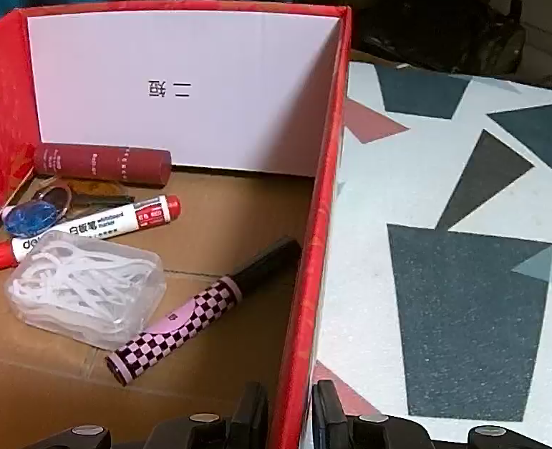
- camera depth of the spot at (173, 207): 32.7 centimeters.
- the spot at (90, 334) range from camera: 25.3 centimeters.
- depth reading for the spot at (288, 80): 32.2 centimeters.
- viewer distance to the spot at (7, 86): 31.6 centimeters.
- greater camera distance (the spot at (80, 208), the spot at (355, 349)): The spot at (80, 208).
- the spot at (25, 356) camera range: 25.1 centimeters.
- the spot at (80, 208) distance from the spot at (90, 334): 11.1 centimeters.
